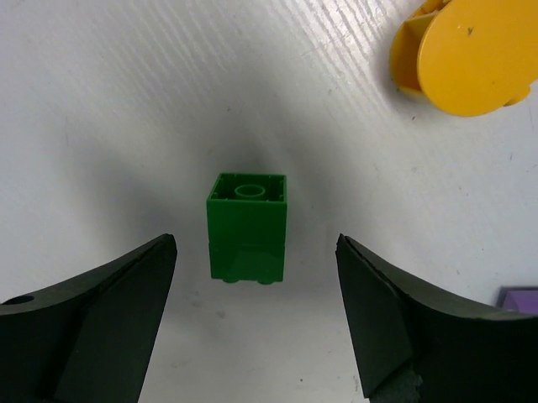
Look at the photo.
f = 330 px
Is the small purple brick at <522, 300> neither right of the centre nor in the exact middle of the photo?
No
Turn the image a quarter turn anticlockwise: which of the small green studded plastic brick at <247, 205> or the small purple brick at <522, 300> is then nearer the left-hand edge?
The small green studded plastic brick
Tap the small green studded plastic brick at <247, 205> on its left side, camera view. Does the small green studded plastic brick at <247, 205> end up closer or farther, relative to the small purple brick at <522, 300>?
Closer
